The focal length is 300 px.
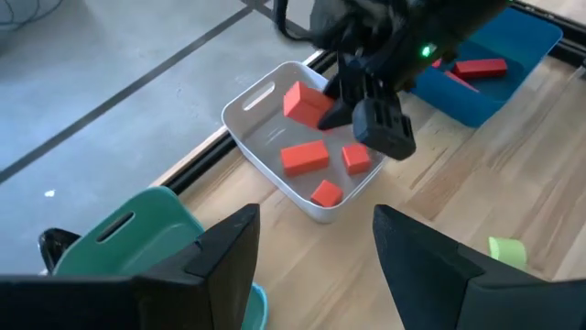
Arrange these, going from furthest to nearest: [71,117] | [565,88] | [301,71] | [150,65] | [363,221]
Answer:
1. [150,65]
2. [71,117]
3. [565,88]
4. [301,71]
5. [363,221]

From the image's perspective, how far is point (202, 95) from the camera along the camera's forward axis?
163.9 centimetres

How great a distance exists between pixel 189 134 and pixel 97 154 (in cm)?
47.9

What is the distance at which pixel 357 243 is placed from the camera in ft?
1.193

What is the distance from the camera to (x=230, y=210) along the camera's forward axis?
1.301 ft

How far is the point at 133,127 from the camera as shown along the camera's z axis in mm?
1565

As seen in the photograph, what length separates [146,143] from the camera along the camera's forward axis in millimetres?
1510

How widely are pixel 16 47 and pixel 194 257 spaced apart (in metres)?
2.734

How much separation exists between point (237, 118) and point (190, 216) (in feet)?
0.469

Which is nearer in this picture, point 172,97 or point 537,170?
point 537,170

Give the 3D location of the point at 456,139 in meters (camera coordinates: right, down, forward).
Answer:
(0.231, -0.040, 0.422)

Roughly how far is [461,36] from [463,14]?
0.016 m

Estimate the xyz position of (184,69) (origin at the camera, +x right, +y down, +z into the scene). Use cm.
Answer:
(-65.4, -58.3, 174.9)

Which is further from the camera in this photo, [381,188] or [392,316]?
[381,188]

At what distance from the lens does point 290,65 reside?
40.8 cm

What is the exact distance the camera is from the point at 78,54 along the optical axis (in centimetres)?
187.3

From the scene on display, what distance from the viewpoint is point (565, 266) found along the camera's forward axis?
1.096 feet

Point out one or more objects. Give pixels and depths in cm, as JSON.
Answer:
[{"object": "white bin", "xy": [264, 137], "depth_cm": 44.2}]
